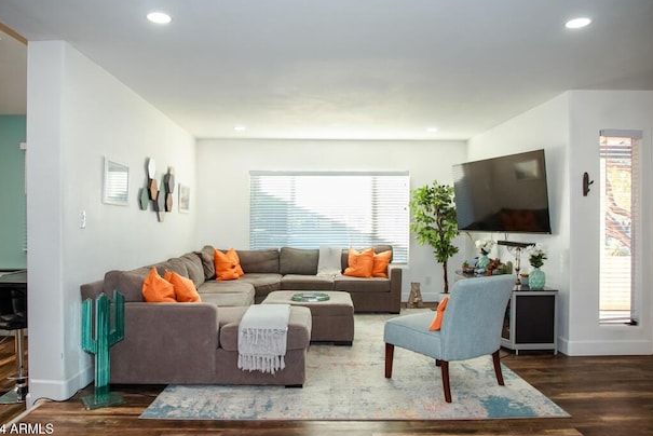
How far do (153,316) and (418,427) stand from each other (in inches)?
80.6

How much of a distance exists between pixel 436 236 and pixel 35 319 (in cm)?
518

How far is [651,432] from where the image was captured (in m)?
3.08

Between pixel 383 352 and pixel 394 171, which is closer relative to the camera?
pixel 383 352

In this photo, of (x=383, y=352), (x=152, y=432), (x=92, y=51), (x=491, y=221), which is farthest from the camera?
(x=491, y=221)

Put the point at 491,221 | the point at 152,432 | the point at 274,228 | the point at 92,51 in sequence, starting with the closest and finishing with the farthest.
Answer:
1. the point at 152,432
2. the point at 92,51
3. the point at 491,221
4. the point at 274,228

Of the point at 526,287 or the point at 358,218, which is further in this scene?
the point at 358,218

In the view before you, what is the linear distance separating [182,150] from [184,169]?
27 centimetres

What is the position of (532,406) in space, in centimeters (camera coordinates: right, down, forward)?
(141, 129, 344)

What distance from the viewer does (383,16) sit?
3048 mm

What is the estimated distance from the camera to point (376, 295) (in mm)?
6718

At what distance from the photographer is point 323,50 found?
12.0 ft

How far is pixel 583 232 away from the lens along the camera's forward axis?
188 inches

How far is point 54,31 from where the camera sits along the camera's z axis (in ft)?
10.8

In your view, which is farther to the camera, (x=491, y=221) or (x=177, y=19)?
(x=491, y=221)

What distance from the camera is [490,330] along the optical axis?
12.3ft

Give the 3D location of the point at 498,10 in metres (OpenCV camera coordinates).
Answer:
(1.01, -1.22, 2.95)

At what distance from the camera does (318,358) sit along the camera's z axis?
4.59 meters

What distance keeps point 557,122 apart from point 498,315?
2.33 m

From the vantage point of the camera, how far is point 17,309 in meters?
3.87

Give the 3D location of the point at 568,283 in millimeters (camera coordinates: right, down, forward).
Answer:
(2297, 621, 4789)

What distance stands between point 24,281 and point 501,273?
4472 mm

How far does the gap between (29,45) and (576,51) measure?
12.8ft
